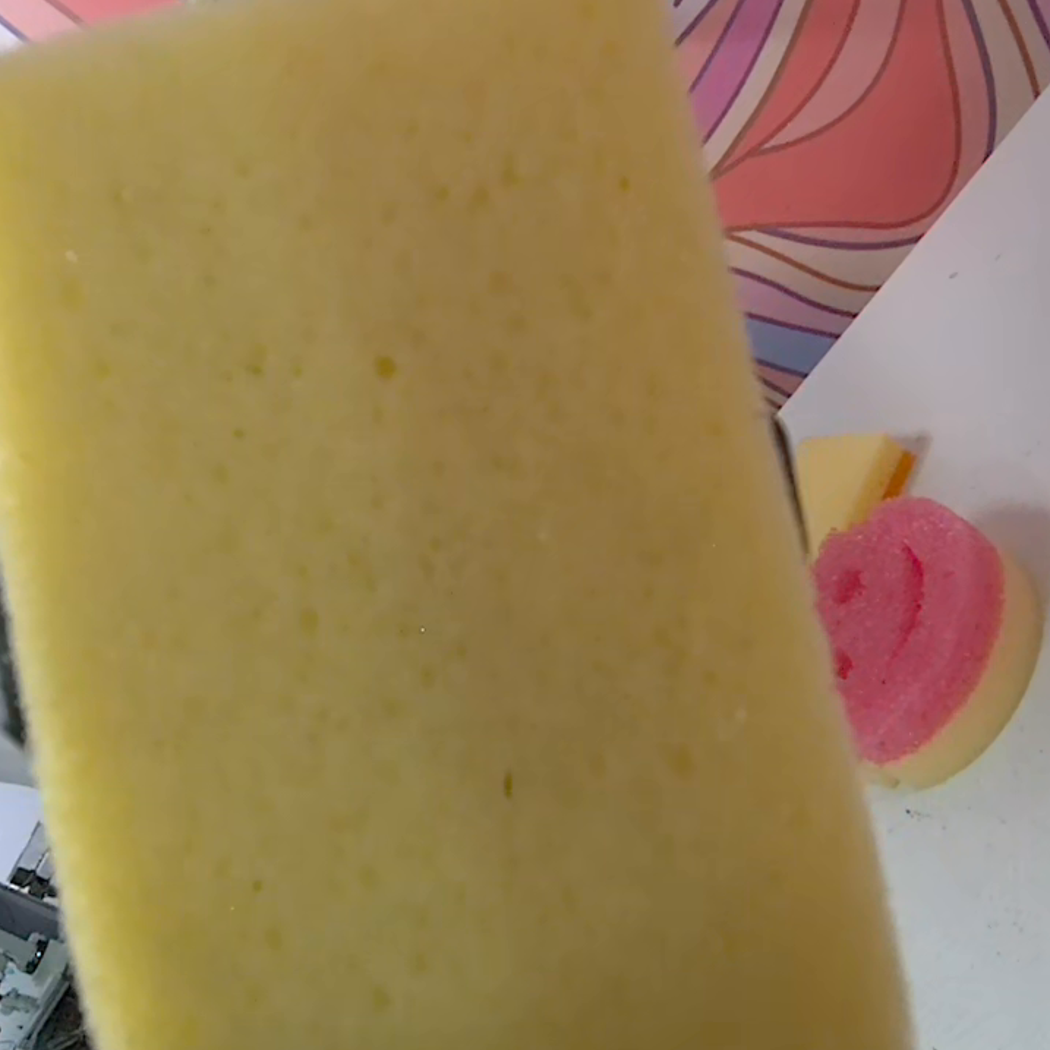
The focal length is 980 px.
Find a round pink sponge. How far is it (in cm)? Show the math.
Location: (926, 605)
Opposite edges: (897, 500), (971, 761)
Size in pixels = sqrt((971 - 897)^2 + (761 - 500)^2) = 271 px
Actual size: about 9.7 cm
Distance from the camera = focal length * actual size / size in pixels = 980 * 9.7 / 271 = 35.1 cm
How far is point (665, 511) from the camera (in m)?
0.09
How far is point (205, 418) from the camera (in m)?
0.09
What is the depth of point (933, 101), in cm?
57.5
